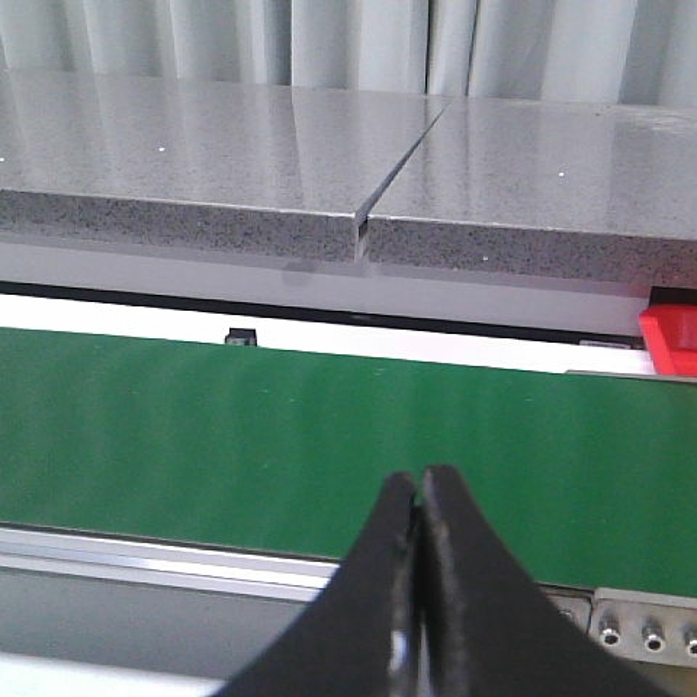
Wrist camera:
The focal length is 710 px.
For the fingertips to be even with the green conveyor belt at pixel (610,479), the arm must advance 0.16 m.
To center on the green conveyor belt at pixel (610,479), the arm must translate right.
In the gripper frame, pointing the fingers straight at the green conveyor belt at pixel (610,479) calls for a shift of 0.08 m to the right and 0.09 m down.
